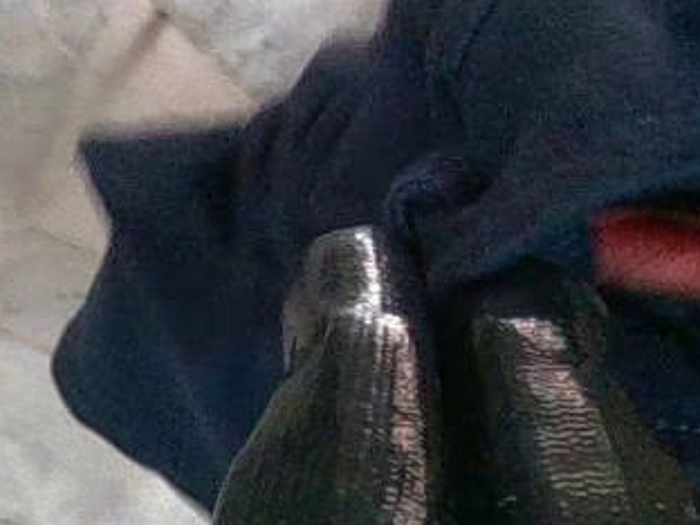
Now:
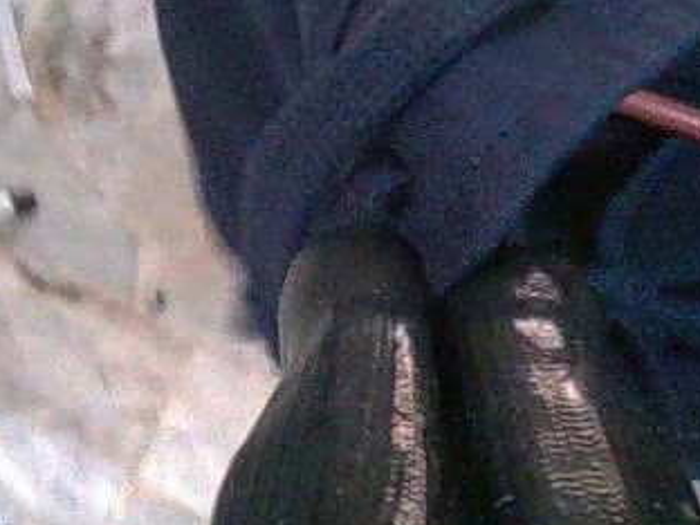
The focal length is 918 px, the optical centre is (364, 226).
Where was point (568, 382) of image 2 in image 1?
on the gripper
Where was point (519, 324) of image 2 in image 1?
on the gripper
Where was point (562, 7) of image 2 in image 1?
moved
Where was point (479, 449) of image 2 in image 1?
on the gripper
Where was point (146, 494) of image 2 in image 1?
out of view
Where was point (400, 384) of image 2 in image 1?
on the gripper
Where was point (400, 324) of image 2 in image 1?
on the gripper
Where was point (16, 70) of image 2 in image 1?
out of view
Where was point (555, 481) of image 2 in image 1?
on the gripper
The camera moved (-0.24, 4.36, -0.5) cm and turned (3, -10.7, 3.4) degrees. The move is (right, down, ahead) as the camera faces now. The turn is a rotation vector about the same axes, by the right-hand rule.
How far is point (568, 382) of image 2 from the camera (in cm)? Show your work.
Match in image 1: it moves with the camera, so can't triangulate
Depth by eye ~ 6.7 cm
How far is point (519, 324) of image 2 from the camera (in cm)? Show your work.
Match in image 1: it moves with the camera, so can't triangulate
Depth by eye ~ 7.2 cm
